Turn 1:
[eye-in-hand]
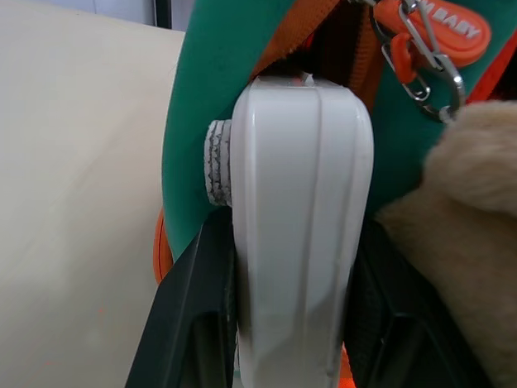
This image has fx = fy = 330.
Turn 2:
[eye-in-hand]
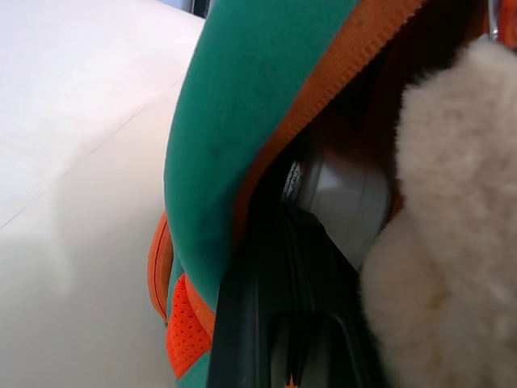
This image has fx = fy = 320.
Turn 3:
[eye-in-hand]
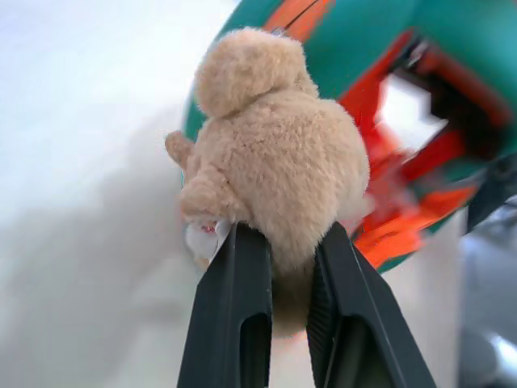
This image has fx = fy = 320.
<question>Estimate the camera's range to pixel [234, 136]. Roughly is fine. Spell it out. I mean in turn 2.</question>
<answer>Six centimetres</answer>
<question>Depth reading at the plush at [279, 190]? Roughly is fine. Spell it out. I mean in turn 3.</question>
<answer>Seven centimetres</answer>
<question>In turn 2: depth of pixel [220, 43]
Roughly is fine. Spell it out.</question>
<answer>Six centimetres</answer>
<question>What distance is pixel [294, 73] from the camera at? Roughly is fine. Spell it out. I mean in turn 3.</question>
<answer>Nine centimetres</answer>
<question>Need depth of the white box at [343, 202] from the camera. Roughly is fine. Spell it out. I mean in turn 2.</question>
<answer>Ten centimetres</answer>
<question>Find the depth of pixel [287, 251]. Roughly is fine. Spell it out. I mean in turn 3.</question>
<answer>Seven centimetres</answer>
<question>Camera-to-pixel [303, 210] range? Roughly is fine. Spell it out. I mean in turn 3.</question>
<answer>Seven centimetres</answer>
